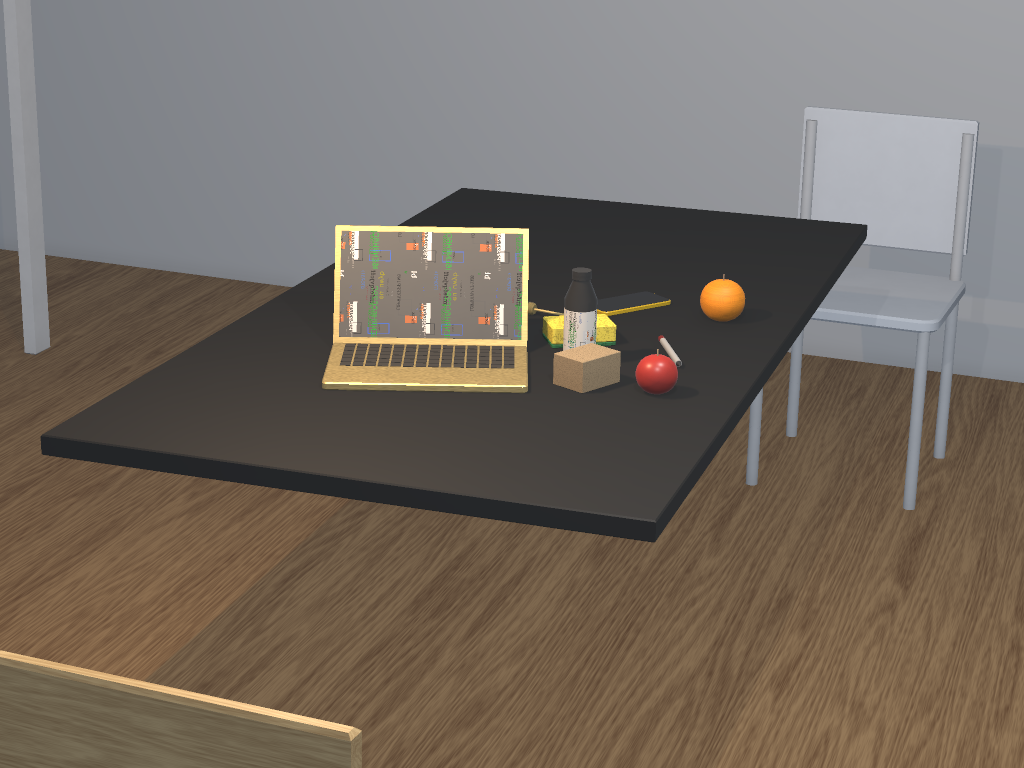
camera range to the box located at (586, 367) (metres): 2.89
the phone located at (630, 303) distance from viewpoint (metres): 3.34
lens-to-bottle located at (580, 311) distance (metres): 2.99
